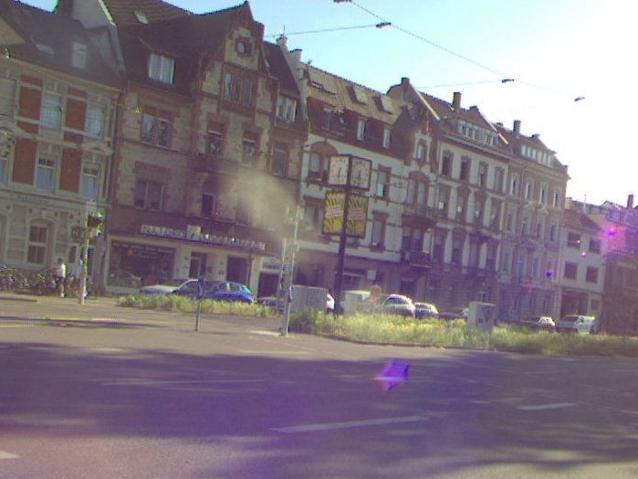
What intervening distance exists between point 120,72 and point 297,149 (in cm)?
1333

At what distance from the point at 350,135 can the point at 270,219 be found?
938 centimetres

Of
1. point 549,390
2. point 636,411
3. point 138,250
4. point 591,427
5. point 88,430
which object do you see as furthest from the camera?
point 138,250

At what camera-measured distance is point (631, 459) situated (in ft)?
33.3

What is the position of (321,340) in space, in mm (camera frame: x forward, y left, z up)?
(26046, -128, -2777)

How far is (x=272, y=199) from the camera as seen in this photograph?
203ft

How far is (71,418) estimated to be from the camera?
929cm

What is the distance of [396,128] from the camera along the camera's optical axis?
7198cm

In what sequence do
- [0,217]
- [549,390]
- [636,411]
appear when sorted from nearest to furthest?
[636,411]
[549,390]
[0,217]

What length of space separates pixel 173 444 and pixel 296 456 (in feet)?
3.58

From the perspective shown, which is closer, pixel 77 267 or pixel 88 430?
pixel 88 430

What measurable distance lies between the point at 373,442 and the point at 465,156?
6796 cm

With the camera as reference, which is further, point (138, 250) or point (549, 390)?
point (138, 250)

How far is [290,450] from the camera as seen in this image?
8.63 meters

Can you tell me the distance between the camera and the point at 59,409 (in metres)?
9.73

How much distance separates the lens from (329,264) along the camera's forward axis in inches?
2573

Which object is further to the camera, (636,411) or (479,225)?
(479,225)

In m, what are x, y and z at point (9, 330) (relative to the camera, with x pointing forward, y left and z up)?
(18.74, 5.90, -1.76)

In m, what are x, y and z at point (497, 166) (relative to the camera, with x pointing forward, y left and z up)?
(79.11, -15.89, 6.20)

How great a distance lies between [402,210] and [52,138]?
92.0 feet

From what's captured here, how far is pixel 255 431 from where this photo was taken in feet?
31.4

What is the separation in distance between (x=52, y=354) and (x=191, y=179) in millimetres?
41963

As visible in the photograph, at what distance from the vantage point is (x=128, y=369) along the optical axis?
14.0m
